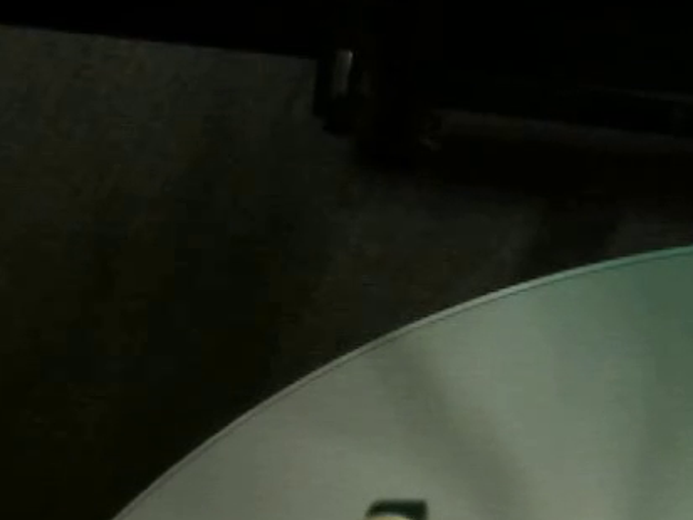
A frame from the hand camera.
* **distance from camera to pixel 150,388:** 1.668m.
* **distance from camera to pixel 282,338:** 1.620m.
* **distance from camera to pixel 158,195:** 1.642m.
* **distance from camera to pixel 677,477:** 0.488m.
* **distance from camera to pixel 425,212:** 1.553m.
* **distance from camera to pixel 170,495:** 0.543m.
